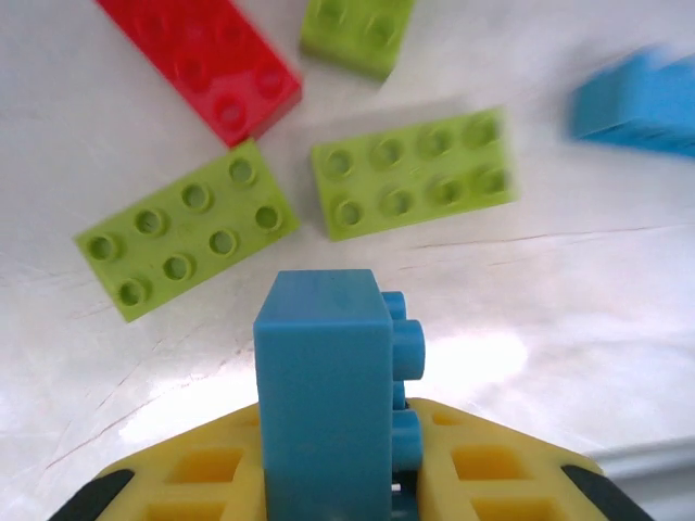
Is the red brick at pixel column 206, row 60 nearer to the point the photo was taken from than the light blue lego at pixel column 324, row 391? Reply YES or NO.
NO

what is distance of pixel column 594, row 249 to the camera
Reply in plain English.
The depth at pixel column 594, row 249 is 16.6 centimeters.

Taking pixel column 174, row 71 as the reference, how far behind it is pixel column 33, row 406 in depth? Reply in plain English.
Measured from the camera, pixel column 33, row 406 sits behind pixel column 174, row 71 by 2.4 centimeters.

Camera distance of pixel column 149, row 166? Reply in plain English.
The z-distance from the camera to pixel column 149, row 166 is 14.8 centimeters.

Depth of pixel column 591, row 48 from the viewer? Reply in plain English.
Along the camera's viewing axis, pixel column 591, row 48 is 15.8 centimeters out.

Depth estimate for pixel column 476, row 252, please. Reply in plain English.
Pixel column 476, row 252 has a depth from the camera of 16.1 centimeters.

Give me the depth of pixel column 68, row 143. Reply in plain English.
Measured from the camera, pixel column 68, row 143 is 14.5 centimeters away.

